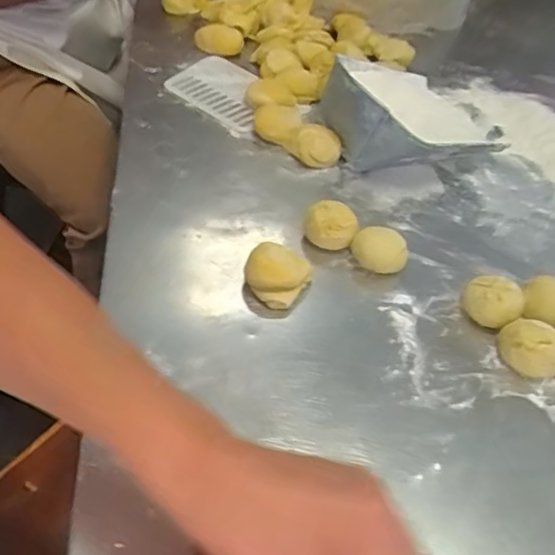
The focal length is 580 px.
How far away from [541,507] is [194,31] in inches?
28.64

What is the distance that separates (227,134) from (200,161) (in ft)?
0.230

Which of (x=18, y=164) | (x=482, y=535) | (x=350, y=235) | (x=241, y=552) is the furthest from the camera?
(x=18, y=164)

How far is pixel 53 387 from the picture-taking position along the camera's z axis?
0.901ft

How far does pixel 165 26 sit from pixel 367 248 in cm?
53.8

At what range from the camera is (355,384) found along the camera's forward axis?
0.430 m

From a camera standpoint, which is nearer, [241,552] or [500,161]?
[241,552]

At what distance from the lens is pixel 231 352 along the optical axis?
443 mm

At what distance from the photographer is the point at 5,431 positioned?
4.539ft

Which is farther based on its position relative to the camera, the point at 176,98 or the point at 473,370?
the point at 176,98

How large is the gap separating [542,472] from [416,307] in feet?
0.512

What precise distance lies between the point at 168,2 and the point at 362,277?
0.574 m

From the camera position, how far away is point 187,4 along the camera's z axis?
853 mm

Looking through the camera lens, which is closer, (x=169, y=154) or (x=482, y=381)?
(x=482, y=381)

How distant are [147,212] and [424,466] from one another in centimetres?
33.8

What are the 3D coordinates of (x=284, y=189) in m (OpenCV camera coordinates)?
(0.007, -0.089, 0.596)

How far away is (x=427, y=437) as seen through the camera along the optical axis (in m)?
0.404

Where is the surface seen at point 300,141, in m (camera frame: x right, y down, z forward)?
(0.025, -0.145, 0.625)

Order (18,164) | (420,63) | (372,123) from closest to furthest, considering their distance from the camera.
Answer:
(372,123) < (420,63) < (18,164)

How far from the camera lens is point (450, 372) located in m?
0.444

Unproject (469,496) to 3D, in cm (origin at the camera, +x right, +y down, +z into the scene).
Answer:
(12.4, 14.2, 37.7)

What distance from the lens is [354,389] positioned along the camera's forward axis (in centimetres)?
42.6

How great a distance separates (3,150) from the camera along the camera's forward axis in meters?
0.837
